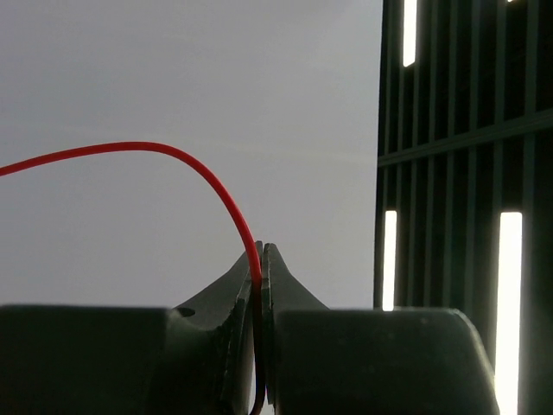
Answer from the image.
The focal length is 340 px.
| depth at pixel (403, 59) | 2.252 m |
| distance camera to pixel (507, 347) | 1.456 m |
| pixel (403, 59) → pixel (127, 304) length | 2.330 m |
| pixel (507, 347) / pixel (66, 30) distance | 1.855 m |
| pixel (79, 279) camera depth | 0.563 m |
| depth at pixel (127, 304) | 0.588 m |
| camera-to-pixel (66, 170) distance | 0.562 m |
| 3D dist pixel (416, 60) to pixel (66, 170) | 2.158 m |
